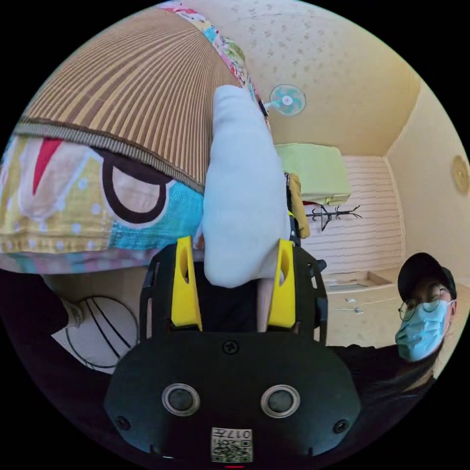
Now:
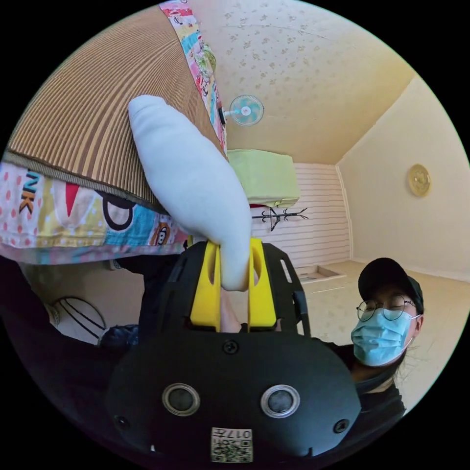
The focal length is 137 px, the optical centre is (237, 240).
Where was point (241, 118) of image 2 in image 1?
[283, 108]
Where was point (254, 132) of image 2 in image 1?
[299, 124]
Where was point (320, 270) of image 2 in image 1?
[371, 276]
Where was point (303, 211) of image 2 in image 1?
[356, 209]
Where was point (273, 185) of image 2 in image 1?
[324, 180]
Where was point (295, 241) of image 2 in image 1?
[347, 243]
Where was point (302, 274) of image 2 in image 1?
[352, 280]
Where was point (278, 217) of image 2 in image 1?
[330, 215]
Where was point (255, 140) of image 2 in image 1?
[300, 132]
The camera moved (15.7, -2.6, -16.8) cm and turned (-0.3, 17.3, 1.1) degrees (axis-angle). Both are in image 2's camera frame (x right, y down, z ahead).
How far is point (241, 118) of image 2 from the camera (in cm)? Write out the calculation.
In image 1: (283, 108)
Lens distortion: too large to triangulate
Estimated depth ≈ 158.3 cm
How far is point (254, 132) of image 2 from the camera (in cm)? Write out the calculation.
In image 1: (299, 124)
Lens distortion: too large to triangulate
Estimated depth ≈ 227.2 cm
